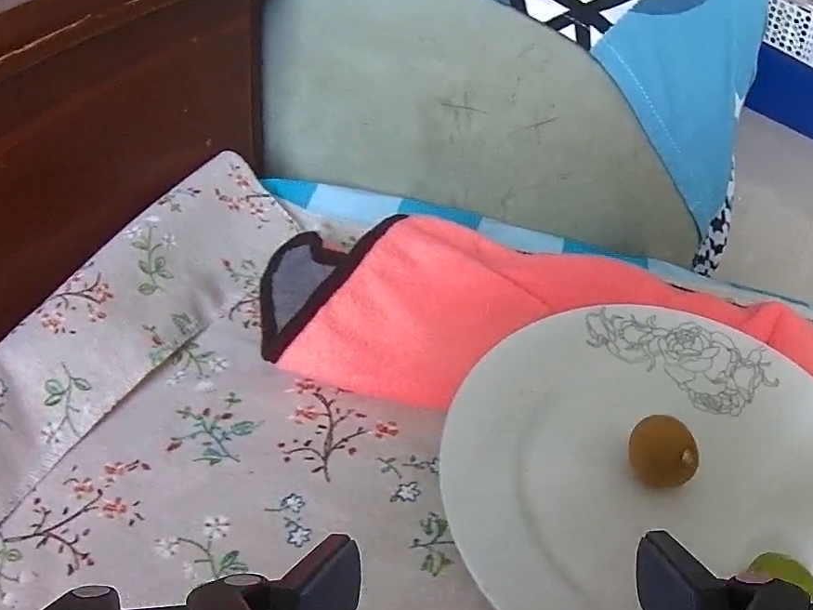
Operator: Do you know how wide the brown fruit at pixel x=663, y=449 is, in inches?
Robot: I'd estimate 1.2in.
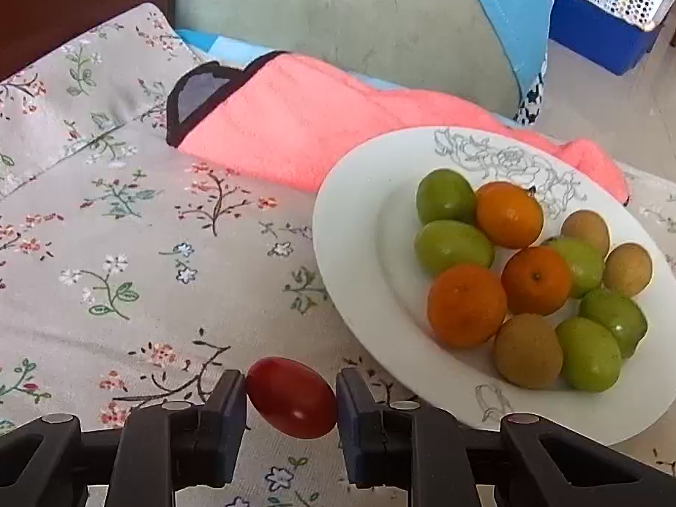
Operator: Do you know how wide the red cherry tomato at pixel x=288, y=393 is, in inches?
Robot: I'd estimate 0.7in.
